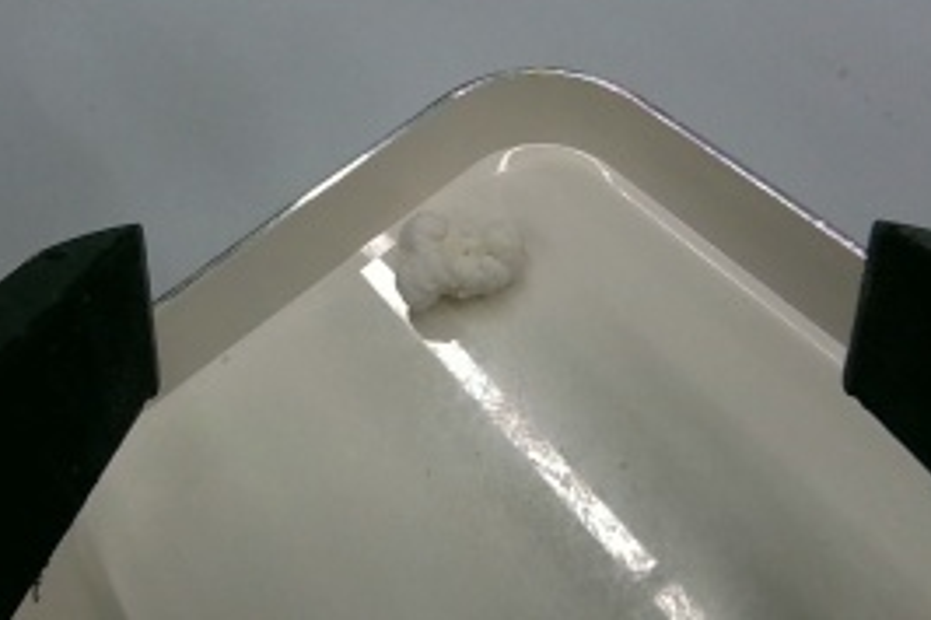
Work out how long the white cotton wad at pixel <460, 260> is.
Lengthwise, the white cotton wad at pixel <460, 260> comes in at around 2.5 centimetres.
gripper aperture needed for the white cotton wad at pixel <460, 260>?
The white cotton wad at pixel <460, 260> is roughly 1.6 centimetres across.
